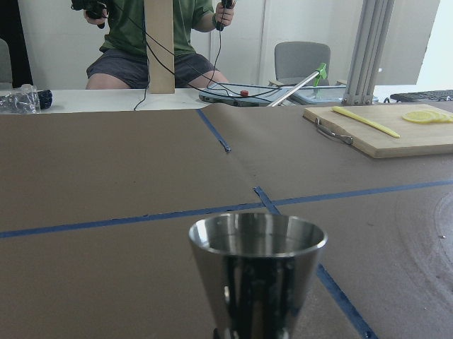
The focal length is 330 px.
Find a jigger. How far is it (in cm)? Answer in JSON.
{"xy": [256, 272], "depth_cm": 14.7}
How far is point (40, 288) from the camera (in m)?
0.247
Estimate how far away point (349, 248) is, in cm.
30.6
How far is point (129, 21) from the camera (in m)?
1.447
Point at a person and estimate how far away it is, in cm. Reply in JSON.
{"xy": [126, 35], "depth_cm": 147.5}
